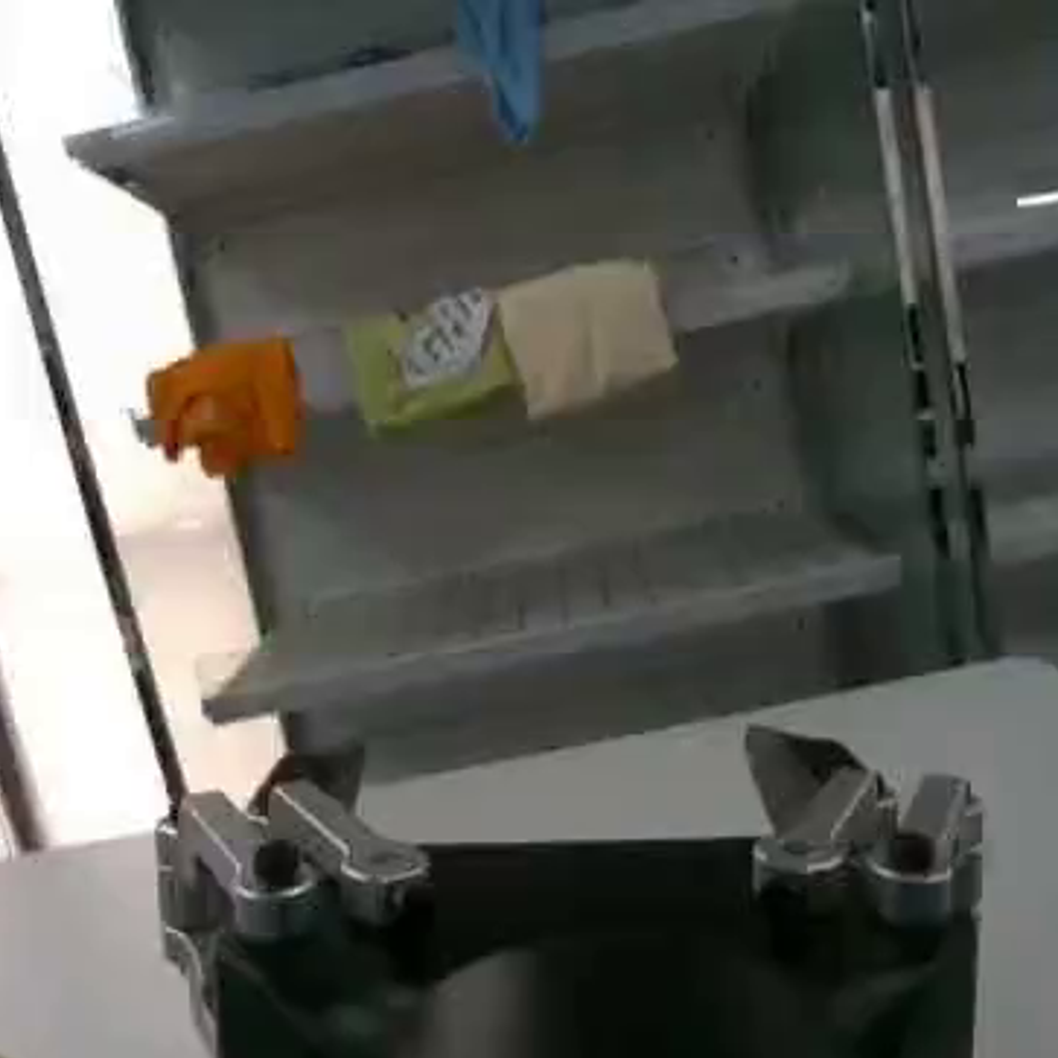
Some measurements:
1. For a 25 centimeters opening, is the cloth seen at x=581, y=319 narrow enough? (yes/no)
Yes
